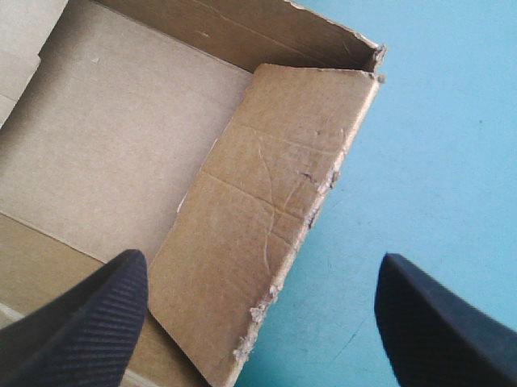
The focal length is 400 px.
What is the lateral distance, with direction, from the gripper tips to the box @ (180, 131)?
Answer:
left by 2.4 inches
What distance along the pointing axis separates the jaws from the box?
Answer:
7.8 inches
